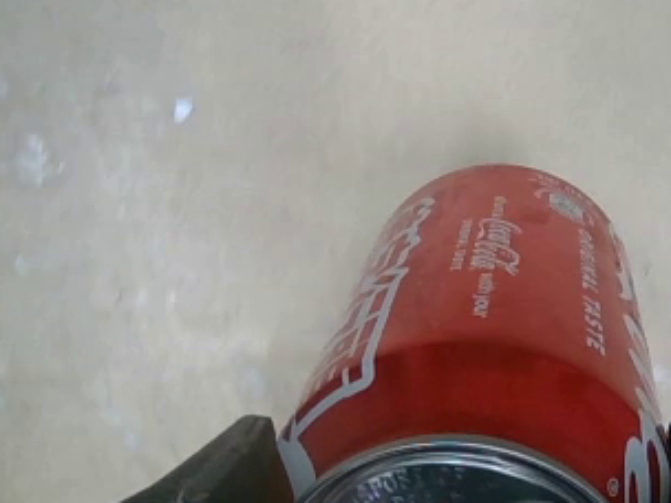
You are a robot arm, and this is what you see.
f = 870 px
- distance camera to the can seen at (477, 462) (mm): 108
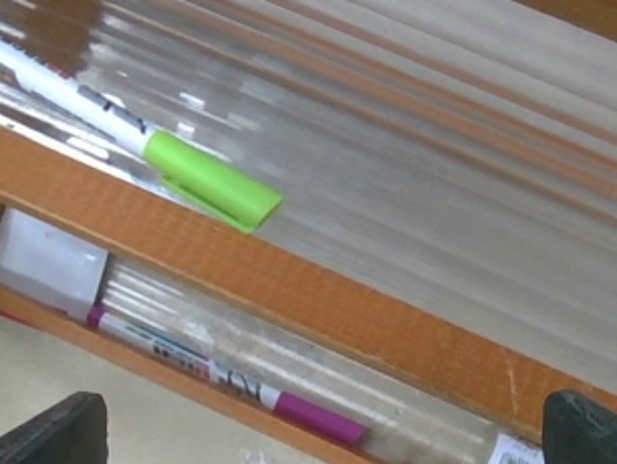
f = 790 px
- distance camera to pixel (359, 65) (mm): 412
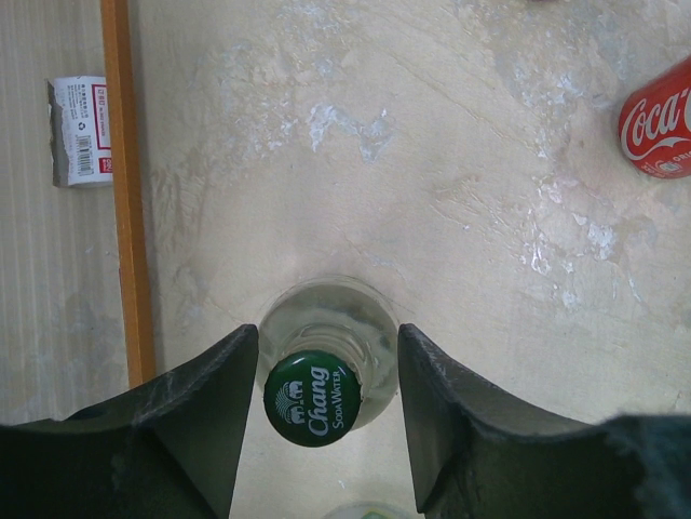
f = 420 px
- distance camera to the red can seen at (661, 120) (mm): 234
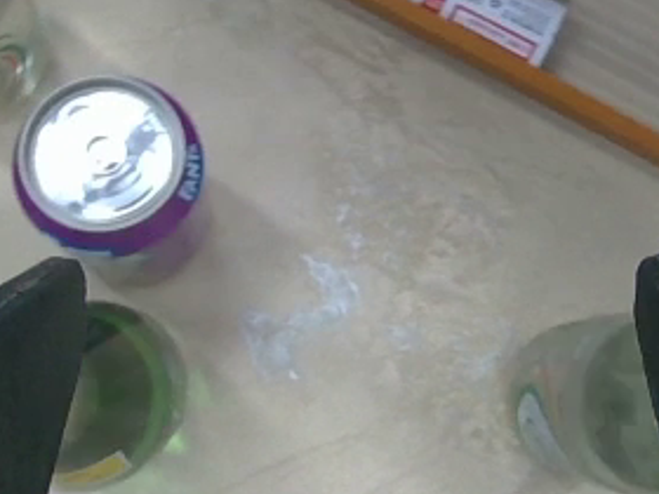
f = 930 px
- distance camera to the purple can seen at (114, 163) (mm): 313
